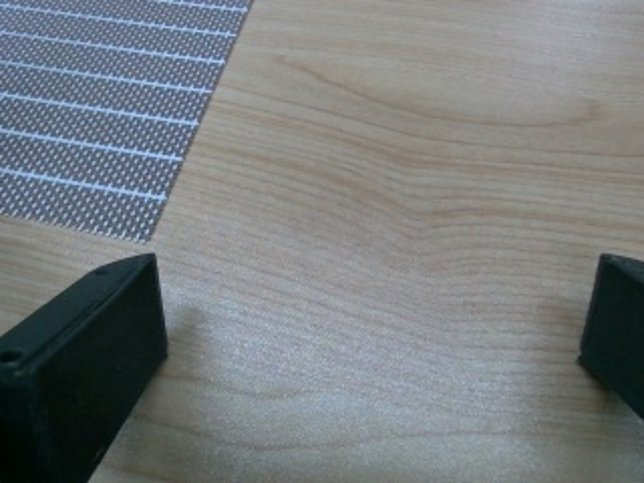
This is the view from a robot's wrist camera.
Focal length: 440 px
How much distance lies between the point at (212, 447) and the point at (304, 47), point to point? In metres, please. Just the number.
0.117
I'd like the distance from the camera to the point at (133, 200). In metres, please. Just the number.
0.116
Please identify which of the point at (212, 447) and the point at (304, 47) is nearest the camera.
point at (212, 447)
